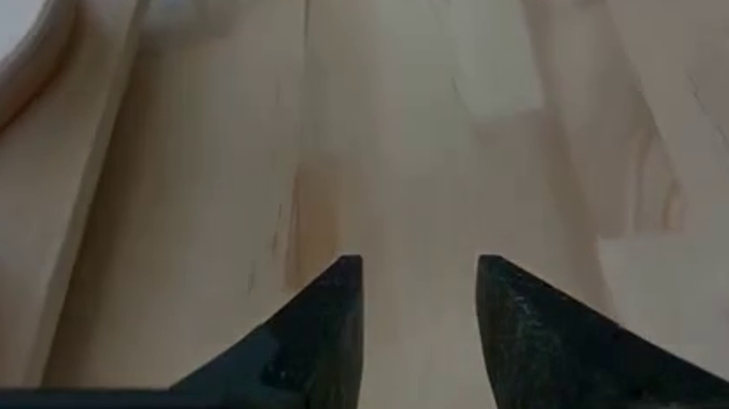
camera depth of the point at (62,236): 240 mm
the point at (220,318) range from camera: 261 mm
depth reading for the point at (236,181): 301 mm
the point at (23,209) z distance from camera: 249 mm
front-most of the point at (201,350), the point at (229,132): the point at (201,350)
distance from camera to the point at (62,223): 243 mm
